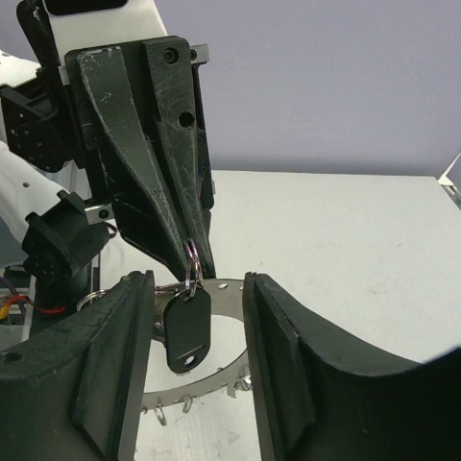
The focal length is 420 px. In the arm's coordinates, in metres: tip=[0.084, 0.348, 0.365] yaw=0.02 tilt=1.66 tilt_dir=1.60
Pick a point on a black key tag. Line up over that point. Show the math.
Black key tag: pixel (187, 312)
Where the gripper would land: (185, 334)
Error right in the image ≈ 0.000 m
Error up in the image ≈ 0.007 m
Image right, in the arm's axes = (cos(yaw), sin(yaw)) = (cos(0.02), sin(0.02)) = (1.000, 0.020)
Image up, in the arm's axes = (-sin(yaw), cos(yaw)) = (-0.020, 1.000)
Move = error right · image right + error up · image up = 0.000 · (1.000, 0.020) + 0.007 · (-0.020, 1.000) = (0.000, 0.007) m
New position = tip + move = (0.084, 0.348) + (0.000, 0.007) = (0.084, 0.355) m
Distance to move = √(0.000² + 0.007²) = 0.007 m
Already lined up (within 0.02 m)? 0.007 < 0.02, so yes
